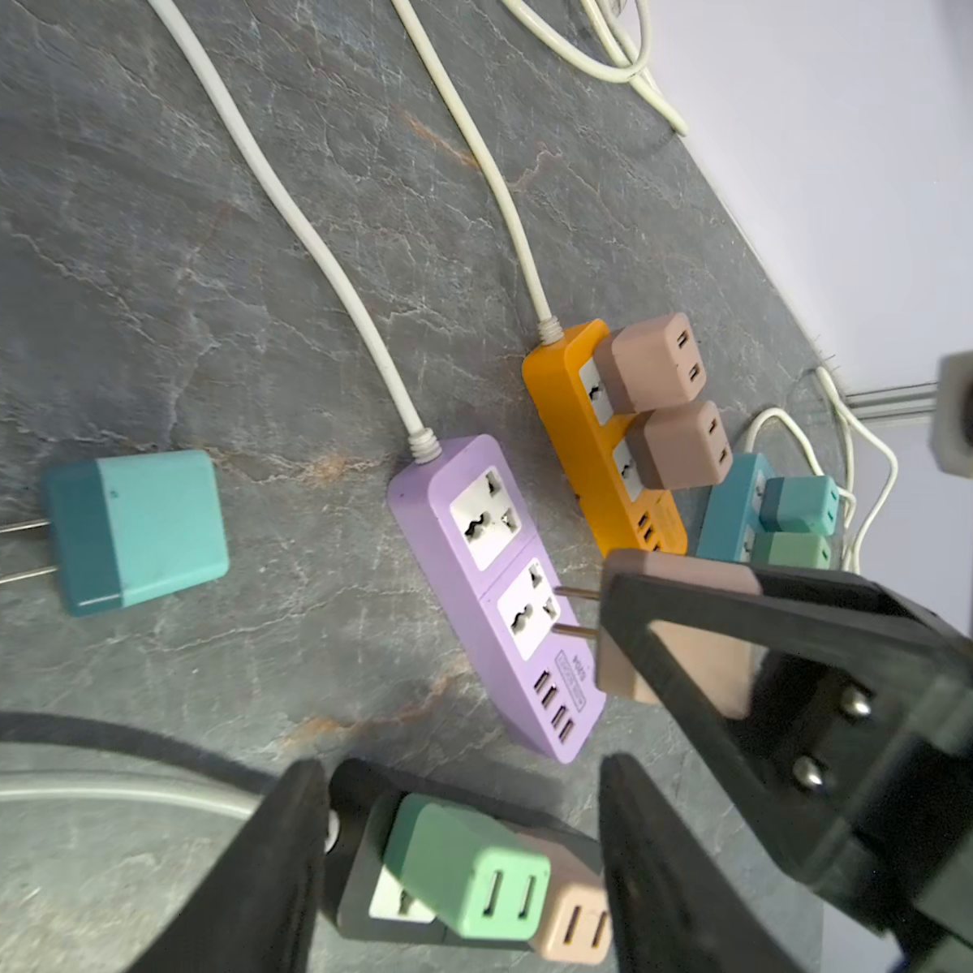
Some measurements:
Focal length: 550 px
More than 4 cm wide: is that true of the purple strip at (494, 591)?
yes
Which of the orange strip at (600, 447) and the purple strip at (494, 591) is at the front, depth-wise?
purple strip
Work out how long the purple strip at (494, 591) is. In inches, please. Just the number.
6.4
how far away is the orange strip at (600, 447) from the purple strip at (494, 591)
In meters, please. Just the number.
0.107
